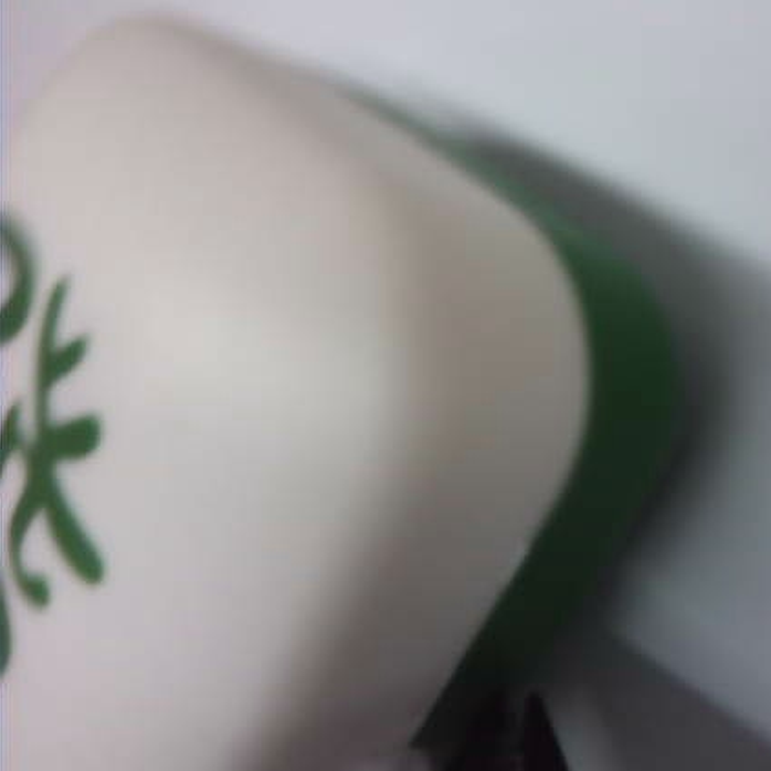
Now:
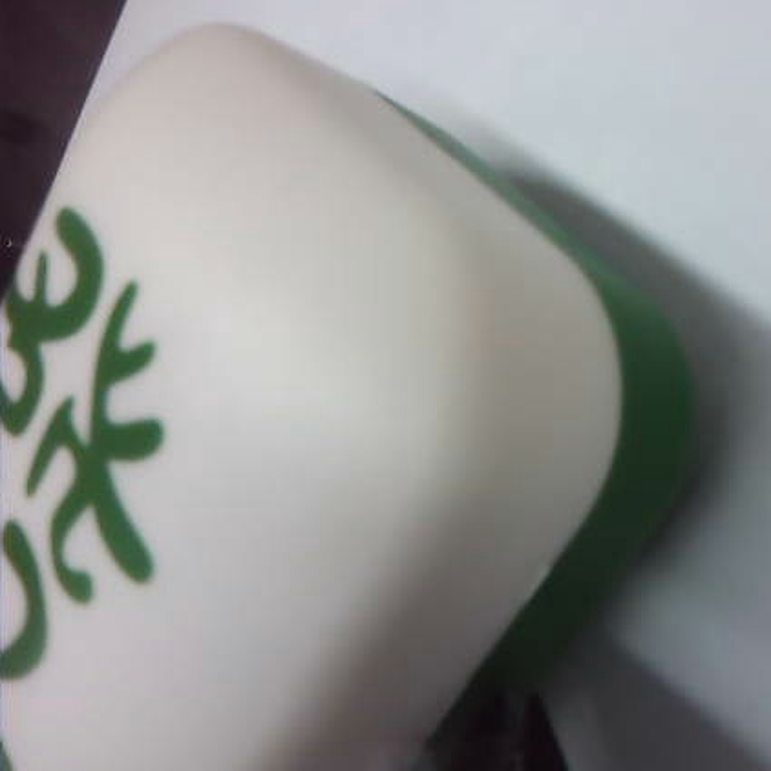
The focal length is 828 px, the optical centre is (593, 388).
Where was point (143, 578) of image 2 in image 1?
moved
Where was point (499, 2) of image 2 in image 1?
out of view
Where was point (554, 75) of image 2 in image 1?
out of view
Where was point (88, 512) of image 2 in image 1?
moved
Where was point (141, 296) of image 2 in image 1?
moved
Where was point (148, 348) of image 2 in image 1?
moved
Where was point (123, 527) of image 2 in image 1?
moved
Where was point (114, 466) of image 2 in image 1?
moved
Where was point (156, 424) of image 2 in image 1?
moved
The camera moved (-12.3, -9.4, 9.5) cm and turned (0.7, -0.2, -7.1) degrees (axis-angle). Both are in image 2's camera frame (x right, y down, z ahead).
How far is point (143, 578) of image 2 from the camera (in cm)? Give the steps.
In image 1: it moved, so can't triangulate
Estimated depth ≈ 7.8 cm
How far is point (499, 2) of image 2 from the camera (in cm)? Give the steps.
In image 1: out of view, so can't triangulate
Estimated depth ≈ 15.2 cm
